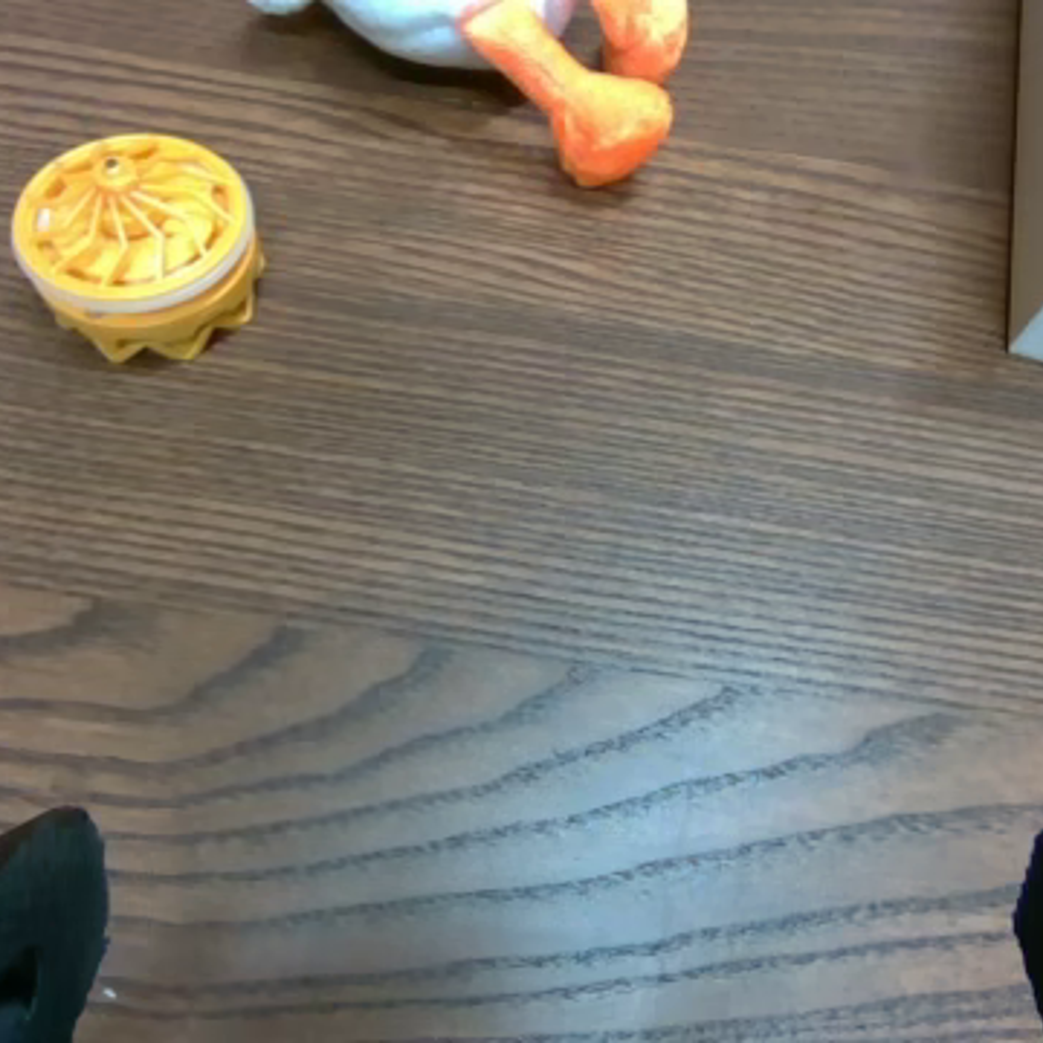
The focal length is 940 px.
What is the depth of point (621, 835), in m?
0.18
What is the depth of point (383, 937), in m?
0.17
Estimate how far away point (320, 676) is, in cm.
19.1
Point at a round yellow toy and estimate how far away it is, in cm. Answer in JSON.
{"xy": [137, 247], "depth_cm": 20.2}
